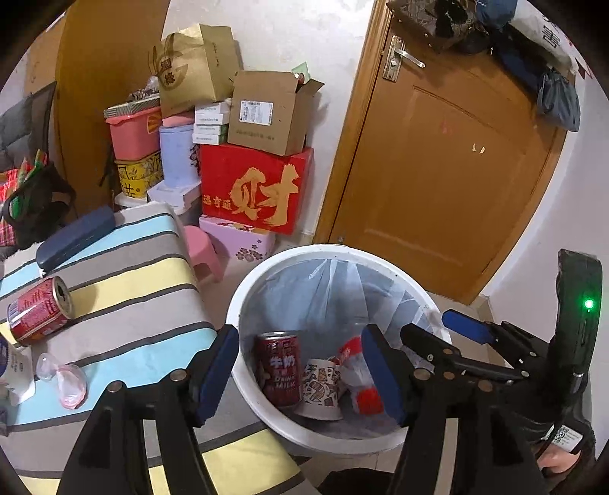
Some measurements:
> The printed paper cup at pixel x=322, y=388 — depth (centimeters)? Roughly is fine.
around 26 cm
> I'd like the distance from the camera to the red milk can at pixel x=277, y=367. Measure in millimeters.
around 230 mm
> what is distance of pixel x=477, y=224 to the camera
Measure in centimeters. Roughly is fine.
around 75 cm
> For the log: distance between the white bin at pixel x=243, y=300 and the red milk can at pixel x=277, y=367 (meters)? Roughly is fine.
around 0.08 m
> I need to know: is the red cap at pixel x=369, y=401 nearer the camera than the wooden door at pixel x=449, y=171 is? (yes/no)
yes
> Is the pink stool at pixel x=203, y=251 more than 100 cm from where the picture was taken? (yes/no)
no
